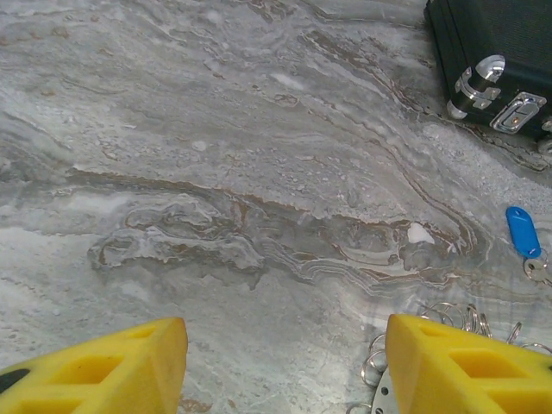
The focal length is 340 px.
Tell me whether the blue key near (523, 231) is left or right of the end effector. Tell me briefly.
Right!

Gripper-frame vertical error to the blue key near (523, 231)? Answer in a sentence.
The gripper should go 6.4 cm down.

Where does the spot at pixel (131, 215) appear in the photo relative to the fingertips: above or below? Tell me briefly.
The spot at pixel (131, 215) appears above the fingertips in the photo.

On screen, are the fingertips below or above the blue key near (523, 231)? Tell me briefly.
The fingertips appear below the blue key near (523, 231) in the image.

